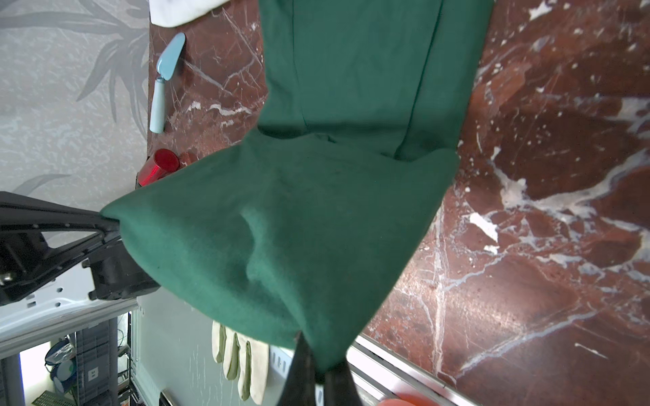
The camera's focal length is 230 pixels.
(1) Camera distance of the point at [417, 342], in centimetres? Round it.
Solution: Around 24 centimetres.
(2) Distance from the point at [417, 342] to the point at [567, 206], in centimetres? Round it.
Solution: Somewhere around 17 centimetres.
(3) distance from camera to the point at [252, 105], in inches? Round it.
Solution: 14 inches, roughly.
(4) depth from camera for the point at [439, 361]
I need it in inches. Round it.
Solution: The camera is 9 inches from the point at [439, 361].
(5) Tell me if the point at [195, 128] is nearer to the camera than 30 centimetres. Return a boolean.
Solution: False
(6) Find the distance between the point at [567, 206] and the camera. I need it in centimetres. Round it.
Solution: Roughly 17 centimetres from the viewpoint.
